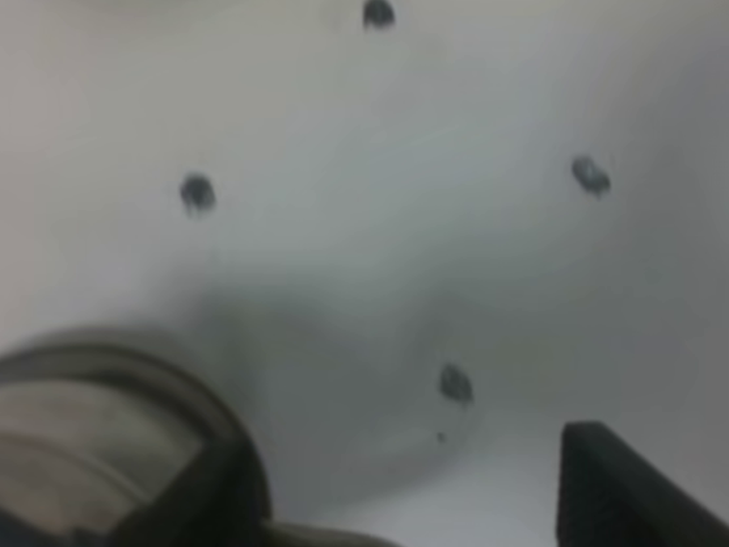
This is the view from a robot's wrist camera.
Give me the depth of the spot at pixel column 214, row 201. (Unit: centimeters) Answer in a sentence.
The spot at pixel column 214, row 201 has a depth from the camera of 21.0 centimeters.
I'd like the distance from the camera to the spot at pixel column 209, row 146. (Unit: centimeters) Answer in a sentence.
The estimated depth of the spot at pixel column 209, row 146 from the camera is 21.1 centimeters.
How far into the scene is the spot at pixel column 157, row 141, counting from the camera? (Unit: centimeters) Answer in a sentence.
The spot at pixel column 157, row 141 is at a depth of 20.9 centimeters.
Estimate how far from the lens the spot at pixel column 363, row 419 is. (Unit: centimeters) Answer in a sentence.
The distance from the camera to the spot at pixel column 363, row 419 is 21.1 centimeters.
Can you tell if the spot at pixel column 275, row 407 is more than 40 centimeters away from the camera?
No.
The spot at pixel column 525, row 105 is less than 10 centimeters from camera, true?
No.
